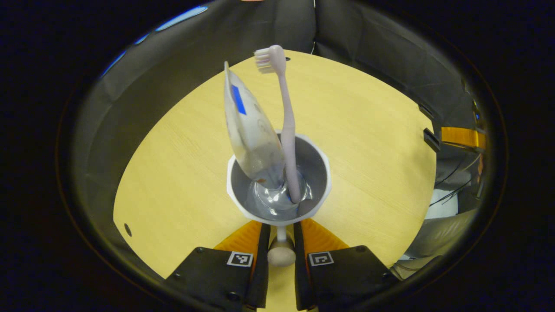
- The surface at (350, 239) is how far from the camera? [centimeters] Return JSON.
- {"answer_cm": 16.1}
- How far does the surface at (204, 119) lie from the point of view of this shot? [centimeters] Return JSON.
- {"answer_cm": 26.7}
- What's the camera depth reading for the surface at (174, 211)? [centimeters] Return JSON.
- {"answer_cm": 18.5}
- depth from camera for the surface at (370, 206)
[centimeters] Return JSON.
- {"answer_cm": 18.0}
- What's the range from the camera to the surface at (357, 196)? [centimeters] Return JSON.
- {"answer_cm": 19.0}
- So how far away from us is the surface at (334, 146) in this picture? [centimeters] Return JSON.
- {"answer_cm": 22.8}
